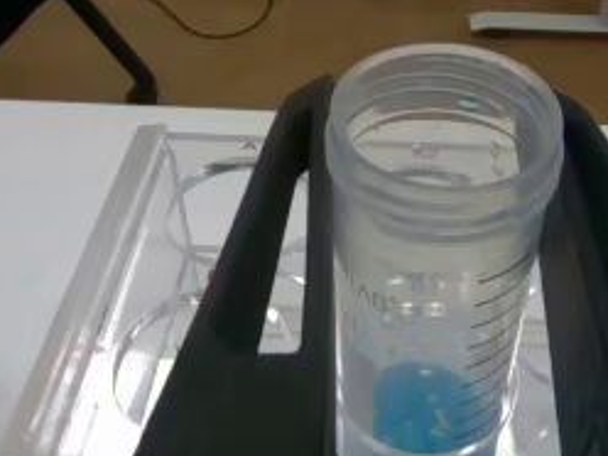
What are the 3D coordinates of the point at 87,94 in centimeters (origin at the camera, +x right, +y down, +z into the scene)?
(-39.7, -24.9, 147.4)

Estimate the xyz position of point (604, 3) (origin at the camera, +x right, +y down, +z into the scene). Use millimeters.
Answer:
(602, -447, 1509)

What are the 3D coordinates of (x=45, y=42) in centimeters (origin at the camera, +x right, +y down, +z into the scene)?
(-51.9, -37.6, 160.6)

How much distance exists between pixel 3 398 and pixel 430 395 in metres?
0.15

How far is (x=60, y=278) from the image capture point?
244 mm

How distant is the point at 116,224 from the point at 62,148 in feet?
0.48

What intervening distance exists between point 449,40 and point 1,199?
1.40m

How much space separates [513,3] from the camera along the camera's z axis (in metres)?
1.65

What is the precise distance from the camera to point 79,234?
0.26 metres

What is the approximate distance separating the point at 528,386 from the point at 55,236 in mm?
150

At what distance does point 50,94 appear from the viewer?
1481 mm

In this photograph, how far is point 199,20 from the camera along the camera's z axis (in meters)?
1.64

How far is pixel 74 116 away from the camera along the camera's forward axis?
30.0cm

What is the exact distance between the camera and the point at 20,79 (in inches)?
59.75

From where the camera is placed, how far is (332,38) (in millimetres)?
1575

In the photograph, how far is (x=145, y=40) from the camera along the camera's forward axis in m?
1.60

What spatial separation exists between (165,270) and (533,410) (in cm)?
9.8
